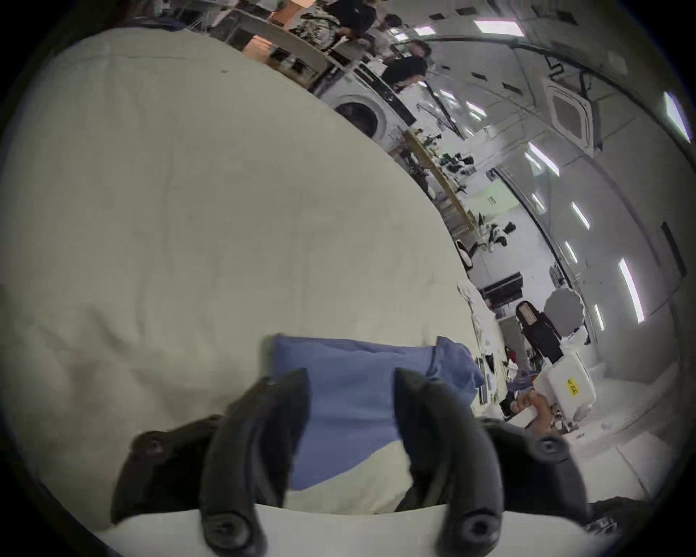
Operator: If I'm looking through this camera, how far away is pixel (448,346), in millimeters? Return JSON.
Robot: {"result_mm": 350}
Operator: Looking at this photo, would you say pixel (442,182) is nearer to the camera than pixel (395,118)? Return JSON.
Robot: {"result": false}
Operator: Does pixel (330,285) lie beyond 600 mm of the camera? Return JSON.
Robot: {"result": false}
